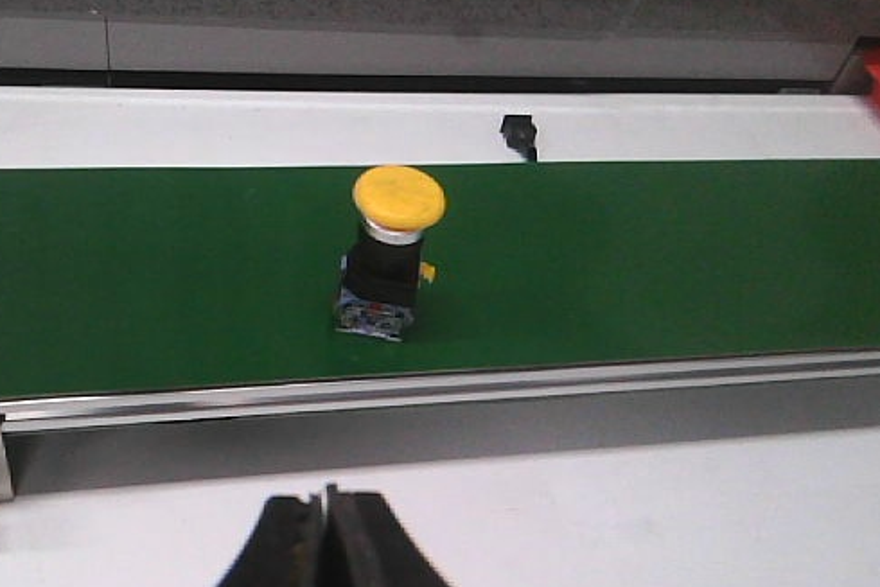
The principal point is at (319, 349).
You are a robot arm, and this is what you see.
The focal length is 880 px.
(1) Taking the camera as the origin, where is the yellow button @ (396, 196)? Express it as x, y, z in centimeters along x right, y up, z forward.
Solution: (3.1, 6.2, 35.9)
